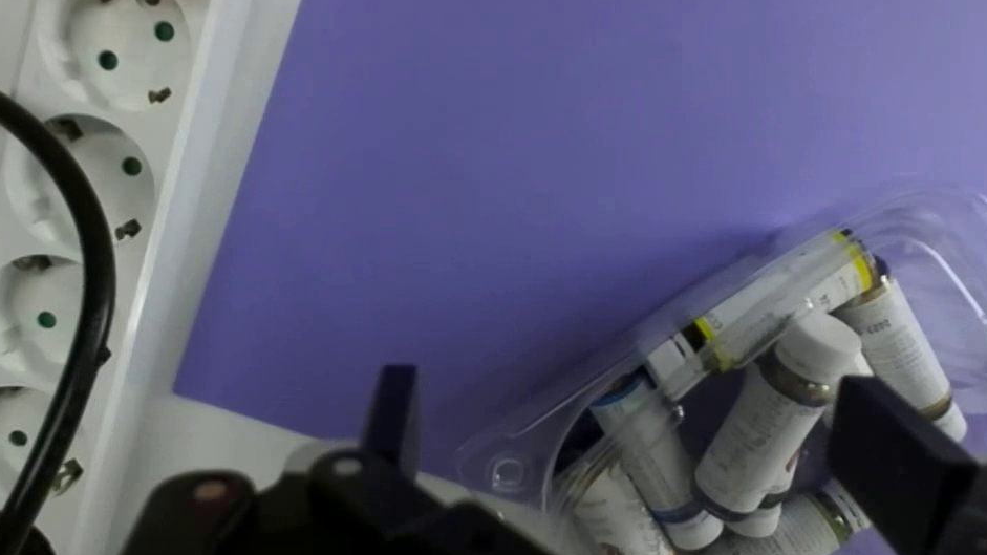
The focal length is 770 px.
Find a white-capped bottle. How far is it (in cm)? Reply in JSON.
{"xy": [795, 376], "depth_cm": 23.9}
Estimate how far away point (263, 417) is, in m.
0.285
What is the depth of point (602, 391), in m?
0.279
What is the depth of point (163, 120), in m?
0.222
